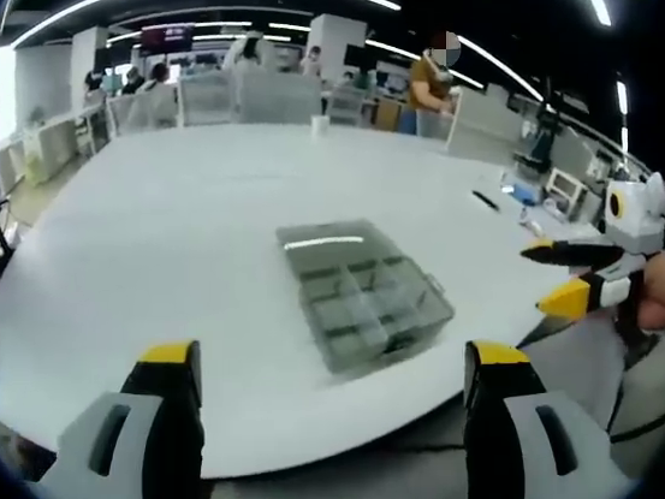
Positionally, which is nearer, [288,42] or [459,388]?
[459,388]

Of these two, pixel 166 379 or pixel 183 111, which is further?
pixel 183 111

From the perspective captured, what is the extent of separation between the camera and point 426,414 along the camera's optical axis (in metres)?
0.23

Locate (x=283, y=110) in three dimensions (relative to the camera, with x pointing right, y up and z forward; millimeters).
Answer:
(-261, 734, 1190)

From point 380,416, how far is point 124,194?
2.143 feet

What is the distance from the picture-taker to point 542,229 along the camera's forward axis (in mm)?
666

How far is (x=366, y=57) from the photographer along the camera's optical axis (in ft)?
10.46

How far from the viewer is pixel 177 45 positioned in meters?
1.67

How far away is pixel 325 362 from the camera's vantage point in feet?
0.85

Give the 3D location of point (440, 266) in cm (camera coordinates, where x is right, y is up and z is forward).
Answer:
(19.1, -3.1, 42.4)

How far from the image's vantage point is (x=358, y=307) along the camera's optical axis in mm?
285

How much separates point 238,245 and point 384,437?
0.33 m

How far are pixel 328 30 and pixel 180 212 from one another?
5068 millimetres

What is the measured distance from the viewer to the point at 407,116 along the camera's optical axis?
1.55 metres

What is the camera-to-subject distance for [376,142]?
1.04m

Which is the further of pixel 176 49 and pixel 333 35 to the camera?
pixel 333 35

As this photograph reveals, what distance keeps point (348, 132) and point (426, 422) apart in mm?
1138

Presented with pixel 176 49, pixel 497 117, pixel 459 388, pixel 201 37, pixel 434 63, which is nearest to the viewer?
pixel 459 388

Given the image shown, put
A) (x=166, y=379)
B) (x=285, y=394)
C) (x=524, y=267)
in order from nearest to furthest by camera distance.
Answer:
(x=166, y=379) → (x=285, y=394) → (x=524, y=267)

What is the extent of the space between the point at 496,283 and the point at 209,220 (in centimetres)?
54.2

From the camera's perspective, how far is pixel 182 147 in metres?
0.70

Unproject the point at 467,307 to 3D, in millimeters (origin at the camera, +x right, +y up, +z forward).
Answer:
(210, -92, 353)

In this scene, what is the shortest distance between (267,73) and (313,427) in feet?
4.53
